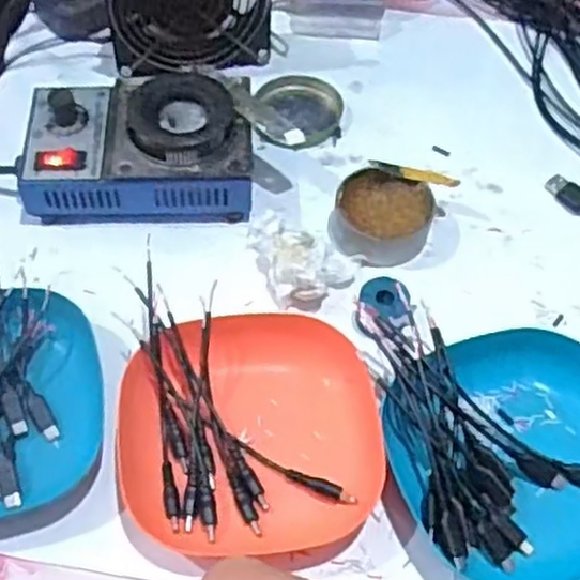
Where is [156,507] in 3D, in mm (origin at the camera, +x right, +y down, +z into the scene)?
(-70, 114, 408)

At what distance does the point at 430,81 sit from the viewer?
620mm

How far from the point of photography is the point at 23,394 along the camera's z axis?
44.6 cm

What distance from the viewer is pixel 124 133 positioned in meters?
0.526

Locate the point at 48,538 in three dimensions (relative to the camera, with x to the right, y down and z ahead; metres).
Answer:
(-0.130, 0.134, 0.417)

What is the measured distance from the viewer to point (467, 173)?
0.570 m

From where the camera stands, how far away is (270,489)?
1.392ft

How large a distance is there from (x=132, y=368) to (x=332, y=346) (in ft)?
0.372

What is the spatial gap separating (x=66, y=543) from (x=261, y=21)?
1.314 ft

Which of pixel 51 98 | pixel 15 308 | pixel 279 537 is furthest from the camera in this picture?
pixel 51 98

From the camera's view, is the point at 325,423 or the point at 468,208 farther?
the point at 468,208

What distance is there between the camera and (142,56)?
0.607 metres

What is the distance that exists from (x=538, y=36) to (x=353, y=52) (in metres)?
0.146

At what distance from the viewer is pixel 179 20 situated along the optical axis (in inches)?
23.52

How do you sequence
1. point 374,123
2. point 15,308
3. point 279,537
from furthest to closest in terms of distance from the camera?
point 374,123, point 15,308, point 279,537

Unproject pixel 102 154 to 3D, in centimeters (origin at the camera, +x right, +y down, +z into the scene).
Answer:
(-12.2, -8.7, 51.5)

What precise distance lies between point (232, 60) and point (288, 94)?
0.058 meters

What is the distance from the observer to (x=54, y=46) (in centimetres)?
64.0

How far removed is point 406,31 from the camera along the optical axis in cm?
65.6

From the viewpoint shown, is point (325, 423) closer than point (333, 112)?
Yes

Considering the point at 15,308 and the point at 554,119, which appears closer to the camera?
the point at 15,308

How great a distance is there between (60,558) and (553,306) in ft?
1.091

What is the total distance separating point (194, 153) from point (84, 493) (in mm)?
226
